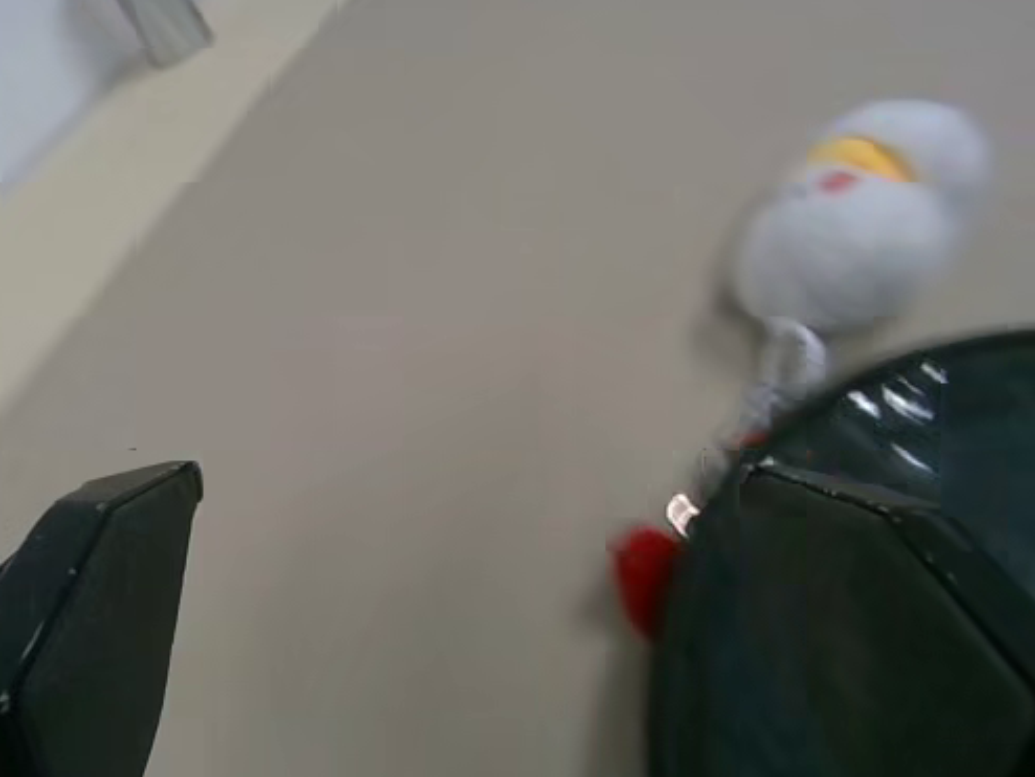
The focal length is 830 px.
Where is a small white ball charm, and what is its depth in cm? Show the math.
Location: (855, 227)
Edges: (781, 320), (956, 109)
Apparent span = √((956 − 781)² + (320 − 109)²) = 274 px
Actual span ≈ 7.8 cm
Distance from the camera = focal length × actual span / apparent span = 830 × 7.8 / 274 = 23.6 cm
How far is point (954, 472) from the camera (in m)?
0.19
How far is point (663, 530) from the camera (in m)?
0.20
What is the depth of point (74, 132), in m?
0.61
